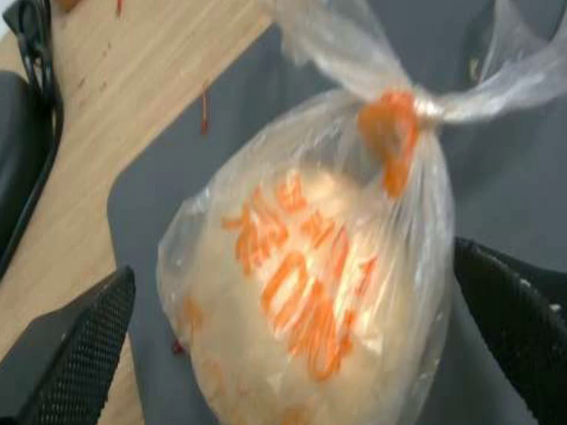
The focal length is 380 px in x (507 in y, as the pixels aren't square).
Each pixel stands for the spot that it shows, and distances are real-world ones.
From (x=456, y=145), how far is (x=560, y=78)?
38 millimetres

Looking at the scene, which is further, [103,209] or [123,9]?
[123,9]

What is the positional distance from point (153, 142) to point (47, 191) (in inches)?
3.69

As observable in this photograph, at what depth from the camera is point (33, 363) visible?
7.6 centimetres

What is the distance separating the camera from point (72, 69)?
0.30 m

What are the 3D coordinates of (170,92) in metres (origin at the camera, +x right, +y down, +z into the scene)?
(-0.073, -0.058, 0.241)

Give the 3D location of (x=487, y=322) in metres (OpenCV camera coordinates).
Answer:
(0.055, 0.023, 0.106)

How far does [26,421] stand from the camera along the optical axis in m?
0.07

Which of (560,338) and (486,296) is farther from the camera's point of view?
(486,296)

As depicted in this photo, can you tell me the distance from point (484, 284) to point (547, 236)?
0.140 feet

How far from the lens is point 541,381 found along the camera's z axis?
86 mm

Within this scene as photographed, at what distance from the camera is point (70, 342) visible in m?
0.08

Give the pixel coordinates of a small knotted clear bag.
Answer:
(308, 291)

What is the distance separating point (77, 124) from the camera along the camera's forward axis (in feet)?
0.89

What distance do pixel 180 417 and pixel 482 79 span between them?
16.4cm

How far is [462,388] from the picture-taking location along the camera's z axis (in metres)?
0.13

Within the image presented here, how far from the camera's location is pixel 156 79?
0.25 m
